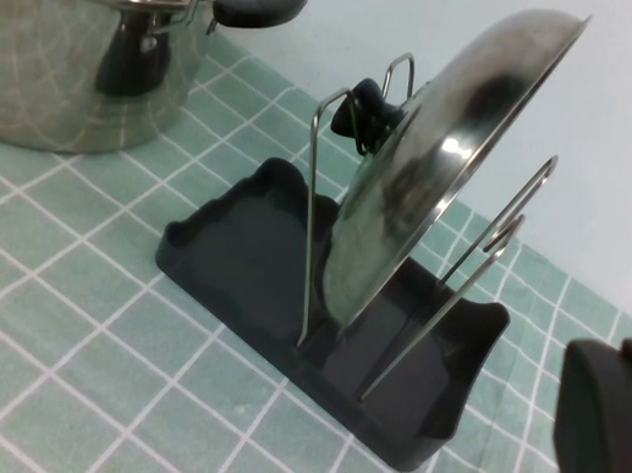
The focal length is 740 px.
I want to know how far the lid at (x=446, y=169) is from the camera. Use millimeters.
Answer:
The camera is 310 mm from the lid at (x=446, y=169).
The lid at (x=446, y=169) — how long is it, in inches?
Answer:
I'd put the lid at (x=446, y=169) at 6.8 in.
